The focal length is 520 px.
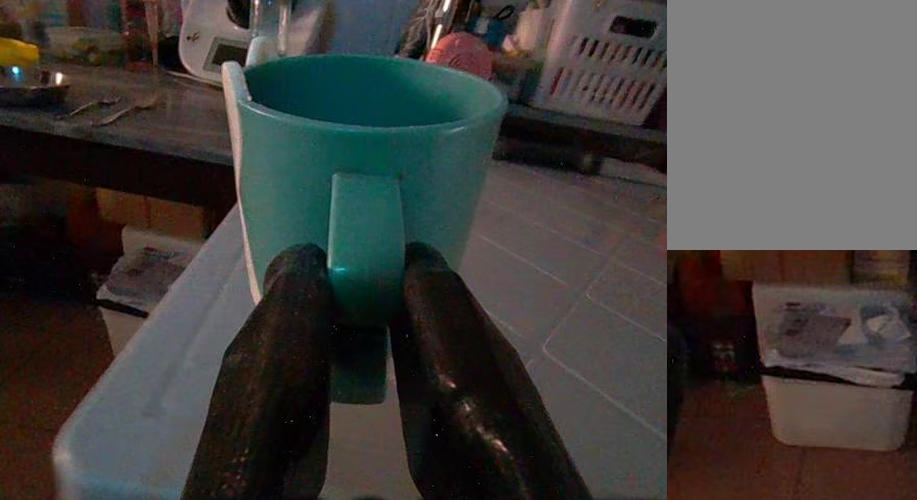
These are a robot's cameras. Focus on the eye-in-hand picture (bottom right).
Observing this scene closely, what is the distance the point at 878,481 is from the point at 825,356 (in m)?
0.29

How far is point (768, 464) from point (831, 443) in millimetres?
141

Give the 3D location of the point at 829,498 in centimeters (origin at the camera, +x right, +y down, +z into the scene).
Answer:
(7.5, 24.1, 104.3)

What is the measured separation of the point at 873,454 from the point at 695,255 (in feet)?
1.99

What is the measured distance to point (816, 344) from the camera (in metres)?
1.00

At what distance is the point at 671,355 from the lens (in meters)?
0.09

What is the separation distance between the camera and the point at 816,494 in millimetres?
1054

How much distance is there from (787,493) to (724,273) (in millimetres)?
499

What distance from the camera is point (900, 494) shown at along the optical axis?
1036 mm

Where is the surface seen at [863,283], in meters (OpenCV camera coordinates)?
(0.158, -0.202, 1.117)

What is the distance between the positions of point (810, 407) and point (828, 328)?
163mm

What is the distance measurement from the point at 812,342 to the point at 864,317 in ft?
0.42

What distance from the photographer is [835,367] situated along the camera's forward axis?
965 mm

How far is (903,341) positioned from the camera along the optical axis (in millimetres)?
987

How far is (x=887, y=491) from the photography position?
41.12 inches

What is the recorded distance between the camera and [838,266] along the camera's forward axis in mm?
1110

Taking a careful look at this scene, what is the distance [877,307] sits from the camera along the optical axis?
107.1 cm

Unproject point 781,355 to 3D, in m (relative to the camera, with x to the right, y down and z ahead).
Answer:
(-0.020, -0.039, 0.989)
